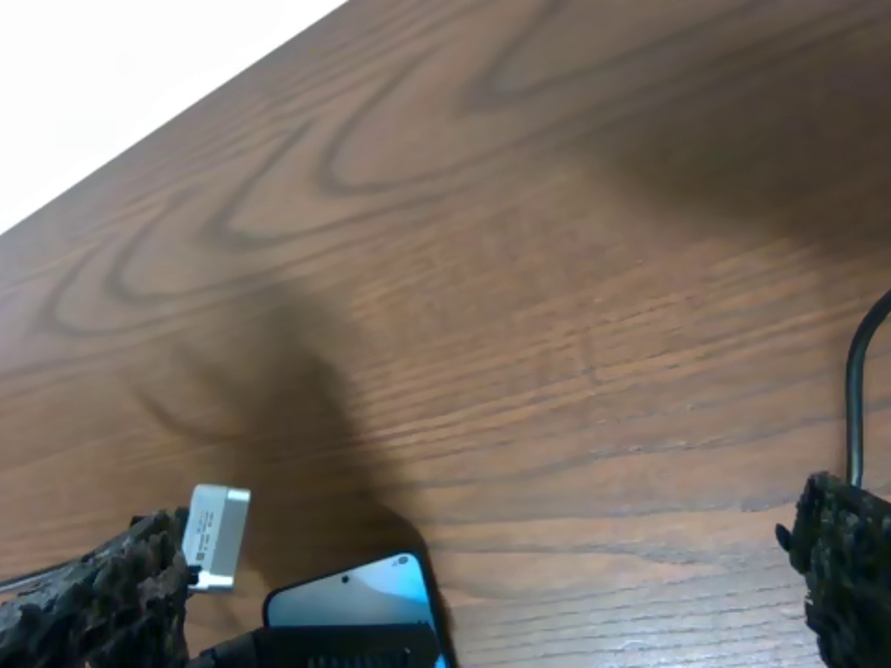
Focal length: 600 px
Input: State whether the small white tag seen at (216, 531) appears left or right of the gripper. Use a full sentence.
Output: Horizontally, the small white tag seen at (216, 531) is offset from the gripper to the left.
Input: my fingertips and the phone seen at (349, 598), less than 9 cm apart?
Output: No
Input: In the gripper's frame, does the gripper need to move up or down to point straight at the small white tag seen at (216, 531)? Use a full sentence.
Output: In the end effector's frame, pointing straight at the small white tag seen at (216, 531) requires the gripper to move down.
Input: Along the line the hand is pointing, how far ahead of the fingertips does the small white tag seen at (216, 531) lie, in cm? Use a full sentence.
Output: Depth-wise, along the approach, the small white tag seen at (216, 531) lies in front of the fingers by 12.4 cm.
